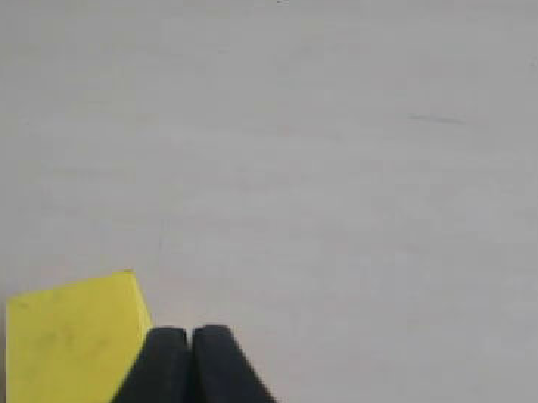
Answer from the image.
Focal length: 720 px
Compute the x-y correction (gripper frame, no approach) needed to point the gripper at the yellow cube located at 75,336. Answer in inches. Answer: left by 1.8 inches, then down by 3.9 inches
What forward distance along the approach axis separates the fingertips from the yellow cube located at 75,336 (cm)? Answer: about 17.0 centimetres
